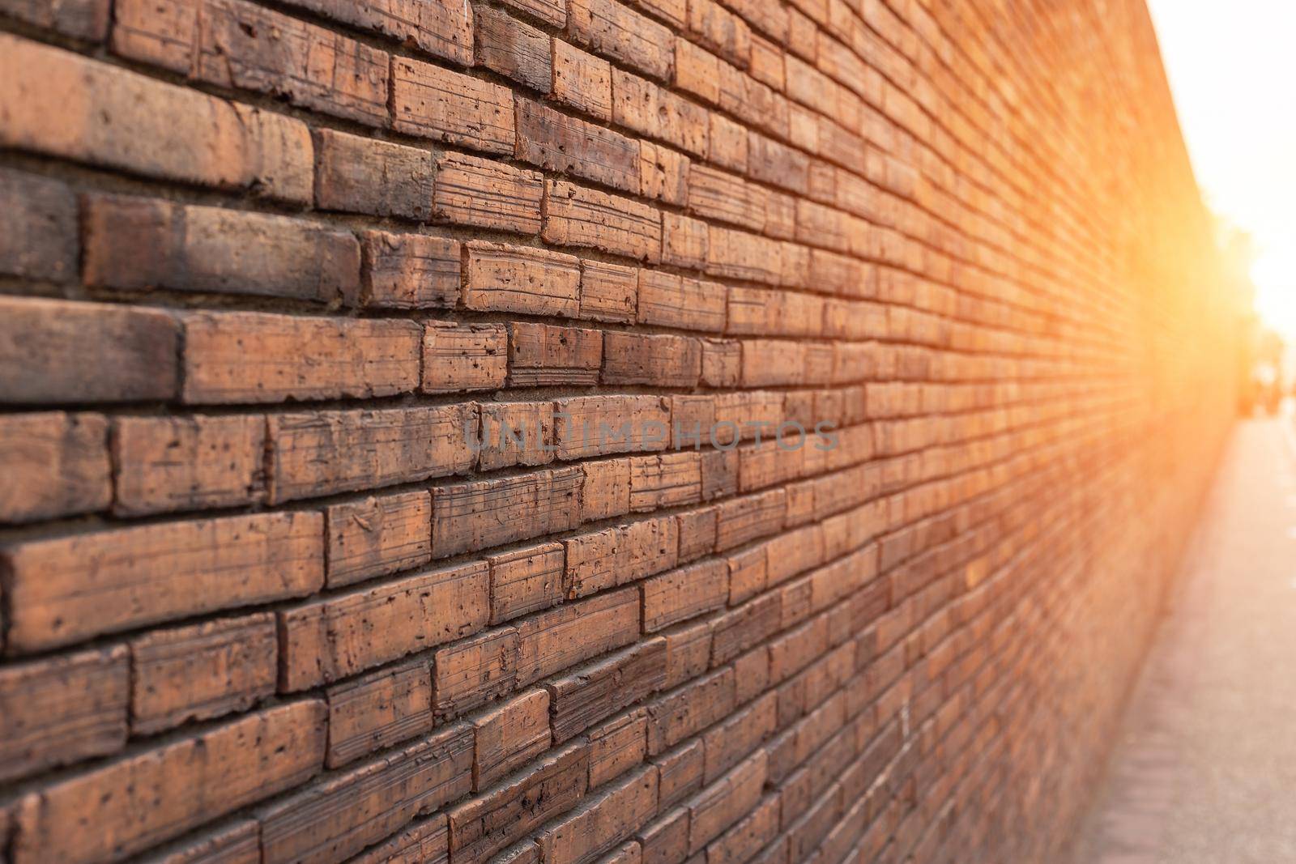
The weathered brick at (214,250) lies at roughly 85.1 cm from the camera.
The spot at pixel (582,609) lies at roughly 119.9 cm from the camera.
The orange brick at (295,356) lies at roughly 90.7 cm from the camera.
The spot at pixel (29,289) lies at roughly 76.5 cm from the camera.
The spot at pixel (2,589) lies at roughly 74.6 cm from the camera.
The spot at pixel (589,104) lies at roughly 118.6 cm from the camera.
